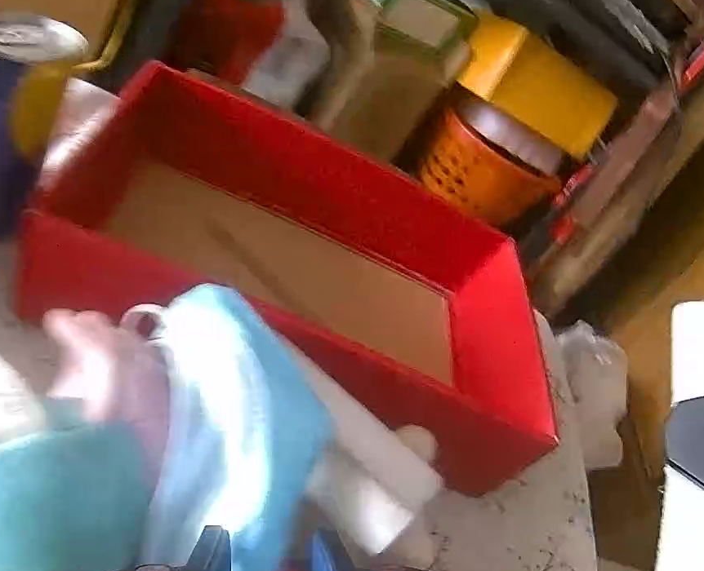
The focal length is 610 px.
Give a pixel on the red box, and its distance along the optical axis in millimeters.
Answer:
[304, 260], 406 millimeters

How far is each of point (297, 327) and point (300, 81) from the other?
0.60 metres

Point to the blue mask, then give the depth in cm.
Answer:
(247, 440), 14.0 cm

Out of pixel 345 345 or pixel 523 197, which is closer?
pixel 345 345

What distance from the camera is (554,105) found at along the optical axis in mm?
754

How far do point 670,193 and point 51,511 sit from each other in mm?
1037

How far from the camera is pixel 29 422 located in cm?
13.7

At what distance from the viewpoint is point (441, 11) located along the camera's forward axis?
752 millimetres

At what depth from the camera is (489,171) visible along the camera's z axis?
2.775ft

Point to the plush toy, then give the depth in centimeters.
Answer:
(10,497), 12.1 centimeters

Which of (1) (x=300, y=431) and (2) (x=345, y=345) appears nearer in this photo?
(1) (x=300, y=431)

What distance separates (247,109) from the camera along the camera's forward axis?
382mm

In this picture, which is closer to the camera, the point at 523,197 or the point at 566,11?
the point at 566,11

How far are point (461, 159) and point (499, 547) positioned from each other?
0.63 meters

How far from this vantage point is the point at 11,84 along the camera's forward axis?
22.5 centimetres

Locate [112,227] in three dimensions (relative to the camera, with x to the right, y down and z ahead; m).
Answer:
(-0.137, -0.037, 0.336)

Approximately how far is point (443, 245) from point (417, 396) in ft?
0.60

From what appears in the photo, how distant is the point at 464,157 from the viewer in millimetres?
854

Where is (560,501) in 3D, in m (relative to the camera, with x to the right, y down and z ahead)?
(0.147, 0.141, 0.383)

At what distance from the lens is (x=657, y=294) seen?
0.88 meters
